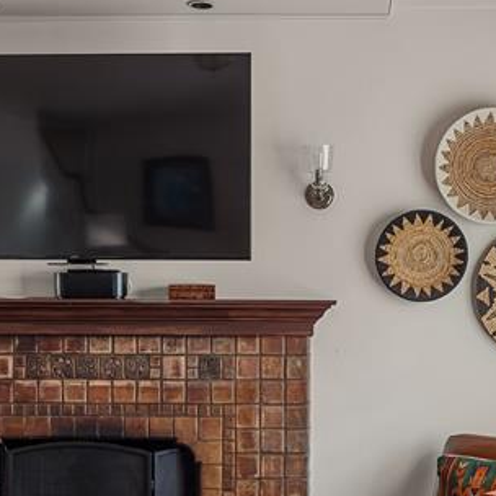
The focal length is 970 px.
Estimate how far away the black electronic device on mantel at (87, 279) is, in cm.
396.1
